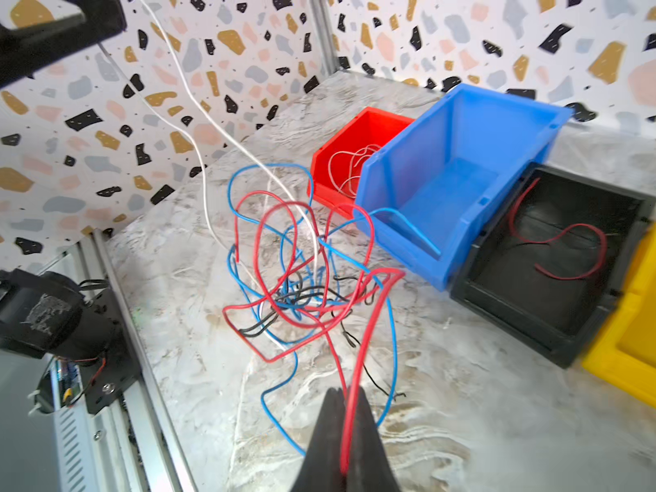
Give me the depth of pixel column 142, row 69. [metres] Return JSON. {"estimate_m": 0.585}
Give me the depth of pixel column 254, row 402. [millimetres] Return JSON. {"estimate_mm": 338}
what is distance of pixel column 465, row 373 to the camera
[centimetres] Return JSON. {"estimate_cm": 28.7}
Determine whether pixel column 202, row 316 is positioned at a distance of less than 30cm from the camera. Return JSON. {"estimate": false}
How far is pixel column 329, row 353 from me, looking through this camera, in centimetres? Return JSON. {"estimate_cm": 34.3}
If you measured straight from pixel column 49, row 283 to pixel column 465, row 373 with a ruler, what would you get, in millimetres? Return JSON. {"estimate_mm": 497}
